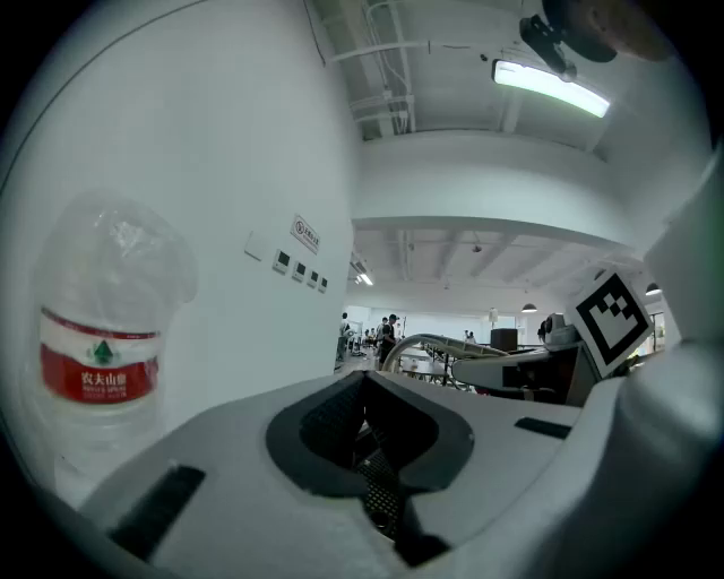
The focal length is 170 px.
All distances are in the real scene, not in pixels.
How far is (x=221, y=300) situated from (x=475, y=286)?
5.47m

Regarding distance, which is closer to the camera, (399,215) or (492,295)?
(399,215)

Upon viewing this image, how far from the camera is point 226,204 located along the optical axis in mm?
435

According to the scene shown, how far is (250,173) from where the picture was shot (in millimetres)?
494

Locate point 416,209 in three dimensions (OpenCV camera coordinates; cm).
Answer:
(48.7, -67.9, 134.7)

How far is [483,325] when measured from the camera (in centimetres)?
430.5

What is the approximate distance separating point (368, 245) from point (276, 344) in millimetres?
3816

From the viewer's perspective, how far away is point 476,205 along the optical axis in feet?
3.94

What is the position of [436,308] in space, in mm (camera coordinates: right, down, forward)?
(2132, 545, 4535)

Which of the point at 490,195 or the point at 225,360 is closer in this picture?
the point at 225,360

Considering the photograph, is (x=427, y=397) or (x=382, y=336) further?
(x=382, y=336)

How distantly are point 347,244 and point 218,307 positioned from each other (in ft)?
3.77

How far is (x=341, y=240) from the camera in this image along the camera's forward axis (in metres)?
1.32

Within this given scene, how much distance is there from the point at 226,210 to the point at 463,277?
5.16 m

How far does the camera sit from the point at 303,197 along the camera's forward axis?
0.82 meters

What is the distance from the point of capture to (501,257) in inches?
132.07

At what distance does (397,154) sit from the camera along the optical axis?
1581 millimetres

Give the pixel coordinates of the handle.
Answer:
(436, 338)
